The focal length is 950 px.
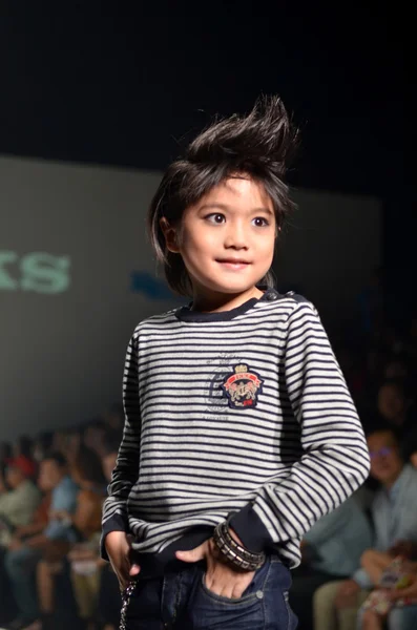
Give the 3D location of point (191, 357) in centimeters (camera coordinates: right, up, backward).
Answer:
(-2, -6, -123)

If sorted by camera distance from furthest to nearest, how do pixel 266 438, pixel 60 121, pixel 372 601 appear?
pixel 60 121
pixel 372 601
pixel 266 438

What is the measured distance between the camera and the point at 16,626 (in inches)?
156

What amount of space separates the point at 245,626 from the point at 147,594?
5.4 inches

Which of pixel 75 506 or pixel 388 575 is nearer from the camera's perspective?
pixel 388 575

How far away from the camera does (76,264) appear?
403cm

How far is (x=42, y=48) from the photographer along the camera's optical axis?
3.85 meters

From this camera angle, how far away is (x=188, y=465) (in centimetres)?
118

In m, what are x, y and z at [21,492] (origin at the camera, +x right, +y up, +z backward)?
(-0.81, -0.77, -4.11)

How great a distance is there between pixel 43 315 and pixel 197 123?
41.0 inches

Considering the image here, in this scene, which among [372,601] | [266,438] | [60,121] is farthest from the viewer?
[60,121]

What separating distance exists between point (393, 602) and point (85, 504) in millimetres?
1365

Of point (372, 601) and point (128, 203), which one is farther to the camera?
point (128, 203)

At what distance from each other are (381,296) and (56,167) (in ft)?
4.79

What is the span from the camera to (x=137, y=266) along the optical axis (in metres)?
4.04

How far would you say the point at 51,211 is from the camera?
404cm

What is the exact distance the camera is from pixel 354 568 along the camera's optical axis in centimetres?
341

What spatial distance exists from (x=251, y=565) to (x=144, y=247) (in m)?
3.04

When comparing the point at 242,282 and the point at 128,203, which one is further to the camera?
the point at 128,203

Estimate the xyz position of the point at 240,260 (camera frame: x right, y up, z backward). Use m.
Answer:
(0.04, 0.07, -1.23)

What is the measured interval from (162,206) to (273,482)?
1.47 ft

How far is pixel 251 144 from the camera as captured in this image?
4.13 feet

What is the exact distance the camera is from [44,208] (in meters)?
4.04
